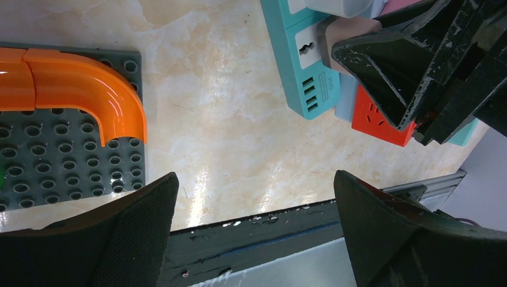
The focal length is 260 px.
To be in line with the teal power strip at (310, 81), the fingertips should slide 51 mm right.
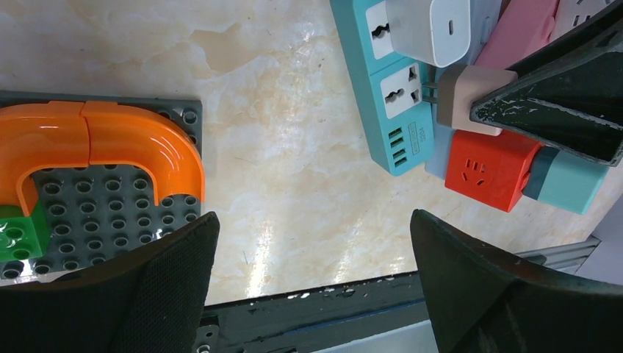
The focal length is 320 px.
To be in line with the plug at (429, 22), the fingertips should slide 61 mm right.
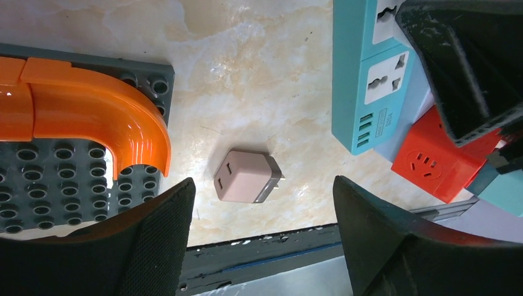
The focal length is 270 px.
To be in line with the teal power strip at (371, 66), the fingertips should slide 70 mm right.
